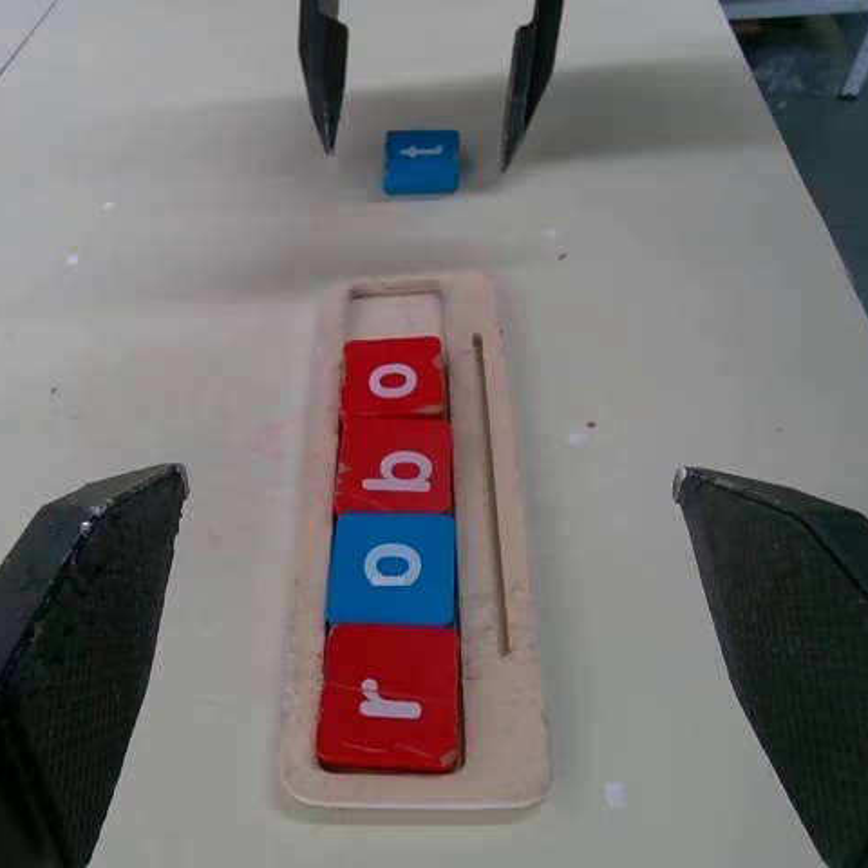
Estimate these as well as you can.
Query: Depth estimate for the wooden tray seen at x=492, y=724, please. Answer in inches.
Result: I'd say 6.0 in.
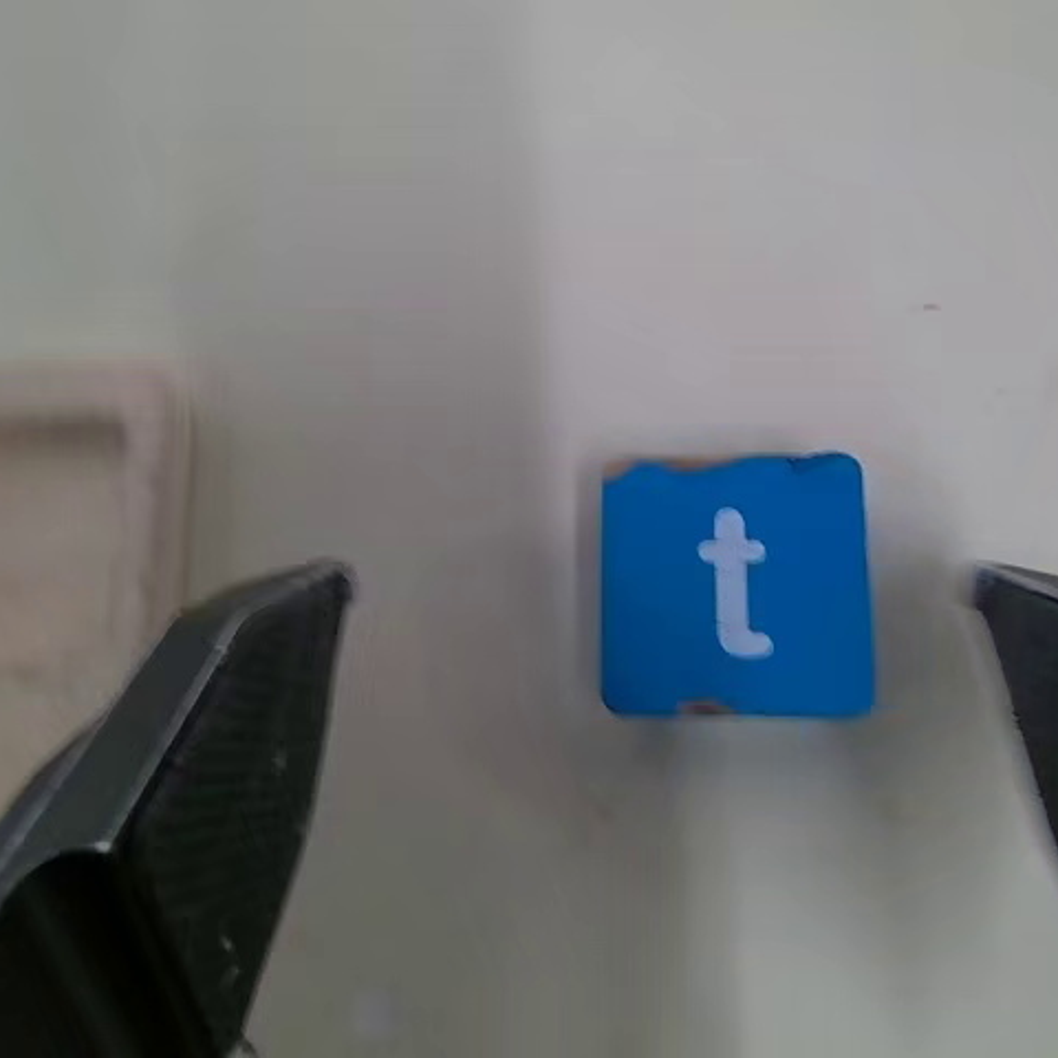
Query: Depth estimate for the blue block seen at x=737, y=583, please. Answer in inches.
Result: I'd say 3.9 in.
